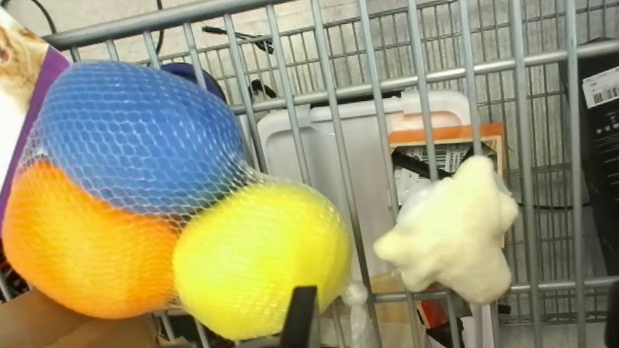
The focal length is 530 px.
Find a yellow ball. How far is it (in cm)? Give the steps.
Pixel: (265, 244)
Endpoints: (180, 298), (343, 220)
Apparent span = √((343 − 180)² + (298 − 220)²) = 181 px
Real span ≈ 7.8 cm
Distance = focal length × real span ÷ apparent span = 530 × 7.8 ÷ 181 = 22.8 cm
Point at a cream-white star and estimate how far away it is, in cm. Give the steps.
Pixel: (443, 244)
Endpoints: (403, 281), (517, 205)
Apparent span = √((517 − 403)² + (281 − 205)²) = 137 px
Real span ≈ 5.8 cm
Distance = focal length × real span ÷ apparent span = 530 × 5.8 ÷ 137 = 22.4 cm
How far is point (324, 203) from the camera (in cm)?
23.0
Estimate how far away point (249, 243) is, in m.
0.215
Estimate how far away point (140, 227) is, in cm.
22.4
